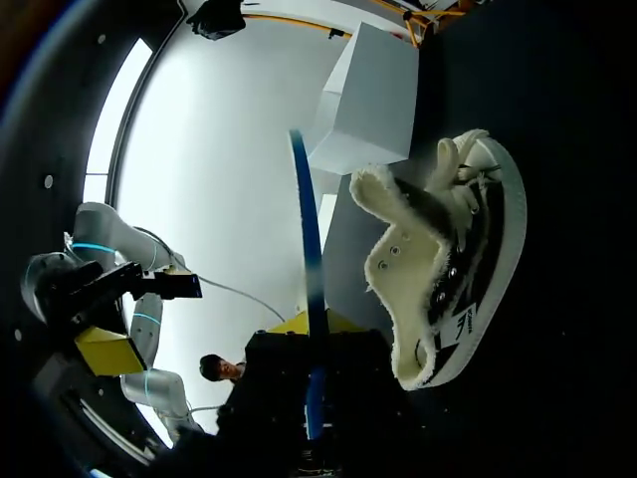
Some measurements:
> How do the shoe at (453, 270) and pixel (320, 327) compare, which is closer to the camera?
pixel (320, 327)
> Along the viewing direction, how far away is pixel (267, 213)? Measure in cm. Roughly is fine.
151 centimeters.
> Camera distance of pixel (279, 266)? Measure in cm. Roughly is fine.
The depth is 162 centimeters.
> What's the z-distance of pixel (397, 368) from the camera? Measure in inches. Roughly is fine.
It's roughly 7 inches from the lens.
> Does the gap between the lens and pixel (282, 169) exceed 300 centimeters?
no
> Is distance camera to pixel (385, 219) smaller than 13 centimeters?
no
